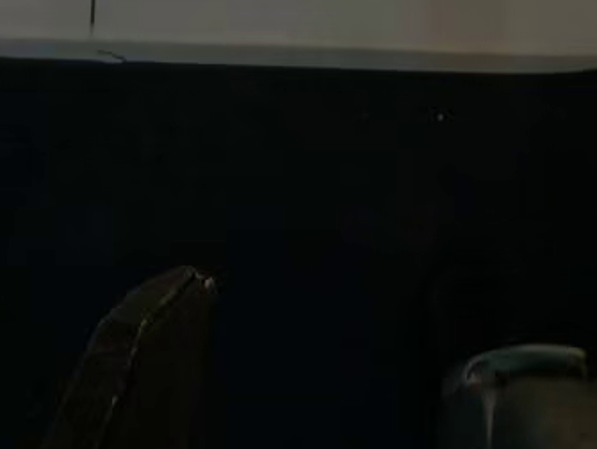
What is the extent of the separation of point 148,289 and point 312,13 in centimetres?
55.6

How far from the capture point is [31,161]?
639mm

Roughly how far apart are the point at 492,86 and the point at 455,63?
0.137 ft

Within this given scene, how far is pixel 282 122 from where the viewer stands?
0.65 metres

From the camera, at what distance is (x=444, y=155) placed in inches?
25.66

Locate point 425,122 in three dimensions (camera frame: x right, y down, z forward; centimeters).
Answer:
(11.5, -9.2, 64.7)

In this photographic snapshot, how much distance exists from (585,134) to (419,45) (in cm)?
17.4

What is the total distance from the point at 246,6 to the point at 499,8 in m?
0.22

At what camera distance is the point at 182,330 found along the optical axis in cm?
9.5

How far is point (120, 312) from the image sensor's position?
0.300 ft

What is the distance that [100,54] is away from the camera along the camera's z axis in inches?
24.24

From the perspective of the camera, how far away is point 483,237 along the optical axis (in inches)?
25.97

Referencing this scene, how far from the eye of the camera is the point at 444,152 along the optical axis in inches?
25.64

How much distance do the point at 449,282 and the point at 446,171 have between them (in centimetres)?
10.1

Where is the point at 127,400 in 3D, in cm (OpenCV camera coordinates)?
(-1.8, 1.8, 7.8)

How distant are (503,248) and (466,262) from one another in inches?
1.47

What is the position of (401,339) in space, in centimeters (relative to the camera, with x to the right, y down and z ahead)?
(9.2, 10.1, 64.3)

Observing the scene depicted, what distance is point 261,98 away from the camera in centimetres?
63.1
